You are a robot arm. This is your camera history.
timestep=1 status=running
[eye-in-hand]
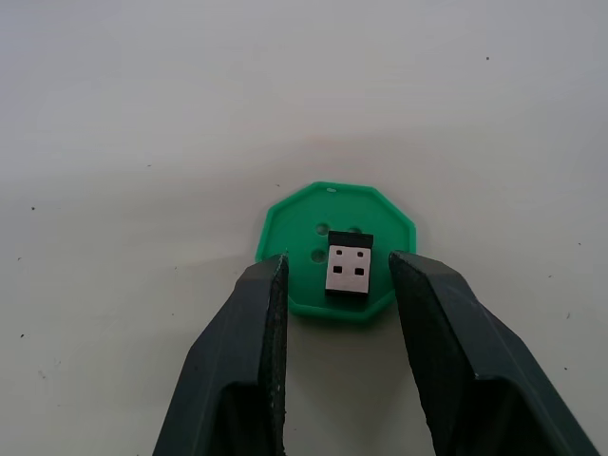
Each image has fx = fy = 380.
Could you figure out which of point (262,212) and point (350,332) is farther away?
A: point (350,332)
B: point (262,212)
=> B
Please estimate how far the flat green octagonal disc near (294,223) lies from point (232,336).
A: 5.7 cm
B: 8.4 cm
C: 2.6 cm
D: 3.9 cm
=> A
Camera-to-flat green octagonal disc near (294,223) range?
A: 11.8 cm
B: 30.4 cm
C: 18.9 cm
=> A
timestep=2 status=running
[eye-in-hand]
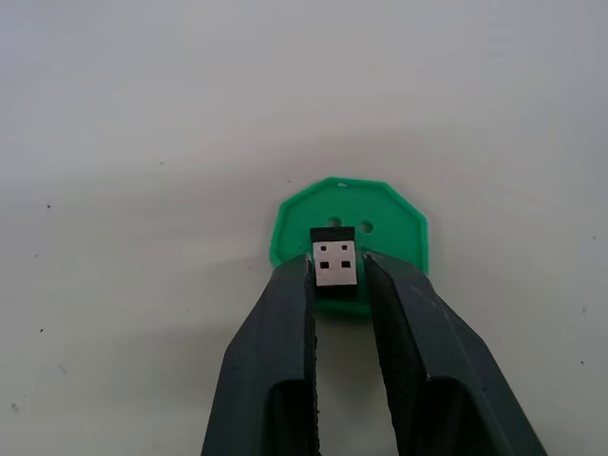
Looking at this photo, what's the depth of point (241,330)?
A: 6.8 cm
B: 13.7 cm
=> A
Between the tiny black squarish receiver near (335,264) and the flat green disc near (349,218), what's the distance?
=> 2.3 cm.
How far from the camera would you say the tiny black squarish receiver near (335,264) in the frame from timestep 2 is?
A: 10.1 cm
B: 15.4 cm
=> A
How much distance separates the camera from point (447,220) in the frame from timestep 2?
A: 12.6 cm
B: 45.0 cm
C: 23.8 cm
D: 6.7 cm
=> A
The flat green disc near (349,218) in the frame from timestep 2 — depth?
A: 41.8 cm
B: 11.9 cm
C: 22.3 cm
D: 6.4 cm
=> B
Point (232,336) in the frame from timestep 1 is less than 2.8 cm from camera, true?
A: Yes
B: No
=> B
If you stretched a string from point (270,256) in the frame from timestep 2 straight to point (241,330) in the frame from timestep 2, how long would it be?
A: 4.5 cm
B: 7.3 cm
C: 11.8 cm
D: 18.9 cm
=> A
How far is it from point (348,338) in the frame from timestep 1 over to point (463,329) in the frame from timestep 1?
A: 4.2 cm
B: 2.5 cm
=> A
